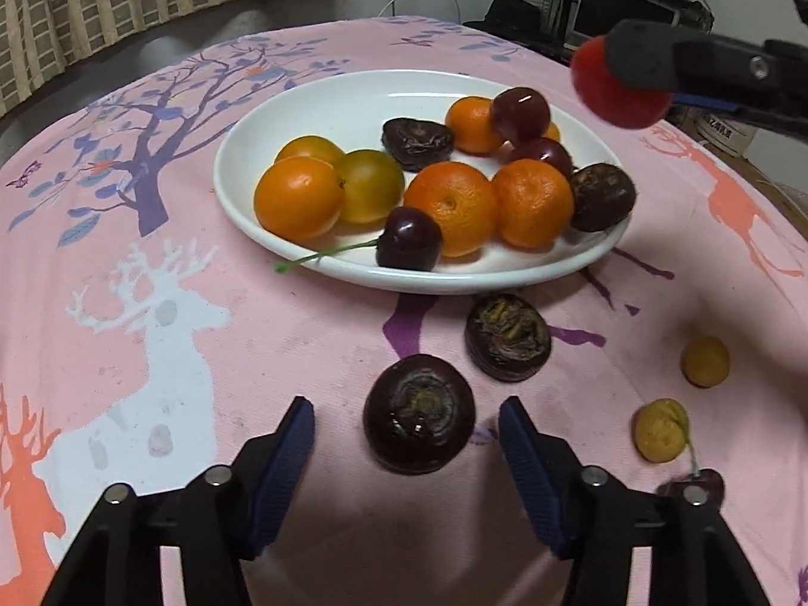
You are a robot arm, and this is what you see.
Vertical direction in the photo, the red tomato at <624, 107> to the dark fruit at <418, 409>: down.
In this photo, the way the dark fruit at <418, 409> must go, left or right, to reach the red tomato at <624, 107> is right.
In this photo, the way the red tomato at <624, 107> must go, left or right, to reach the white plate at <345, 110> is left.
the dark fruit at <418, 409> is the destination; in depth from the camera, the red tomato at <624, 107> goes farther
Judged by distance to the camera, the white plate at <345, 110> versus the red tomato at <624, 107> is farther.
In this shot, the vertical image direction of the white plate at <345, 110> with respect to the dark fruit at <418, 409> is up.
